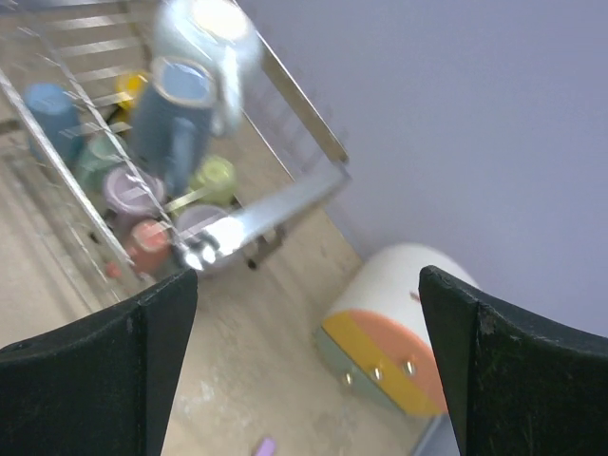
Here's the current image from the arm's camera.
<question>Suppose a depth sensor's output is colored so far things are bright and near things are dark. Which of the cup or the mug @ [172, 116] shows up darker?</question>
<answer>The mug.</answer>
<question>If something struck the cup on its right as seen in the photo, would the cup move toward the edge or the middle of the frame?</question>
<answer>The edge.</answer>
<question>If the picture were mirrored vertically, on which side of the cup would the mug show up, left or right?</question>
<answer>Right.</answer>
<question>If a radar at the camera scanned the scene, which of the mug or the cup would give the shorter echo delay?</question>
<answer>The mug.</answer>
<question>Where should a robot be, left or right of the mug, to push it away from the side edge of the picture it's nearest?</question>
<answer>Left.</answer>
